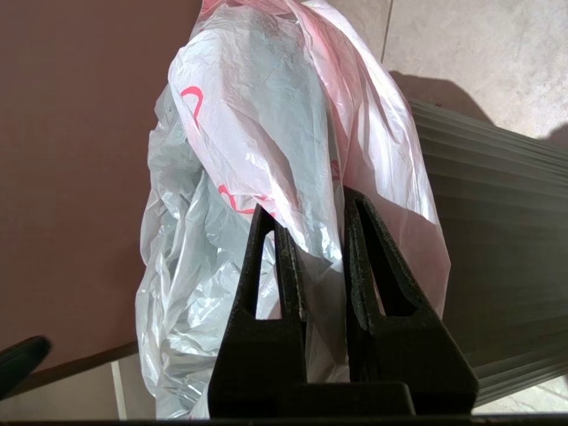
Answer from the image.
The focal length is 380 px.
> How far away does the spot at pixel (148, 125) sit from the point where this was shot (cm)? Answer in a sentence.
Measured from the camera, the spot at pixel (148, 125) is 57.9 cm away.
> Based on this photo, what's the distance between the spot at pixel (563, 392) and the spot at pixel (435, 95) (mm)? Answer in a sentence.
A straight line from the spot at pixel (563, 392) to the spot at pixel (435, 95) would be 299 mm long.
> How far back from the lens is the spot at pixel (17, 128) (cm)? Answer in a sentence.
The spot at pixel (17, 128) has a depth from the camera of 45.6 cm.
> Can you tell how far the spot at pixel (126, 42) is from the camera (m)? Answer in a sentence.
The spot at pixel (126, 42) sits 0.526 m from the camera.
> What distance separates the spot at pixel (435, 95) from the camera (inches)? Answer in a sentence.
The distance between the lens and the spot at pixel (435, 95) is 15.3 in.
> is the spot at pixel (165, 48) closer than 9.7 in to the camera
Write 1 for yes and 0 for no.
0
